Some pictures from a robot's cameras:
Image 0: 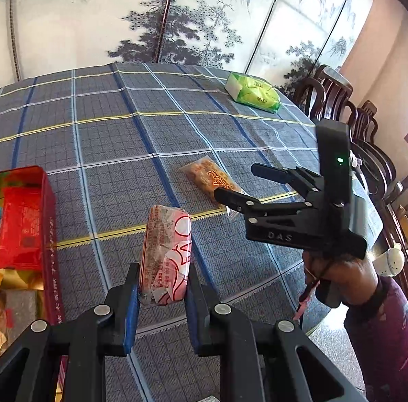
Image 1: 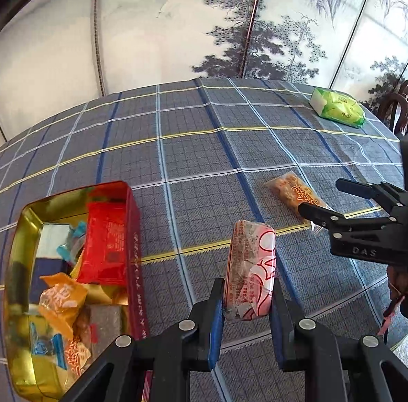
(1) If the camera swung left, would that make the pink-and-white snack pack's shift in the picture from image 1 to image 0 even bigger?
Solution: No.
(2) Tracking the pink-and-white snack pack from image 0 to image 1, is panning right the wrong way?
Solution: No.
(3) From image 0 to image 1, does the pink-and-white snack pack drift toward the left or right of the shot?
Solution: Right.
